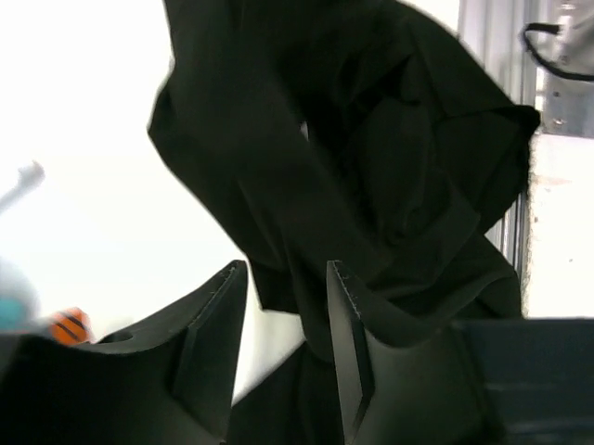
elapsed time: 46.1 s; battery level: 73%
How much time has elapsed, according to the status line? 46.1 s
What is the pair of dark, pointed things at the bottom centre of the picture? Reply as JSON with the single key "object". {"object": "gripper fingers"}
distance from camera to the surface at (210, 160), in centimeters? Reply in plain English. The camera is 30.5cm from the surface at (210, 160).
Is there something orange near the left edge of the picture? Yes, there is a blurry orange object towards the lower left.
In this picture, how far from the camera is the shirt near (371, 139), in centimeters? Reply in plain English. 31.3cm, roughly.
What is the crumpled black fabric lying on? a white surface
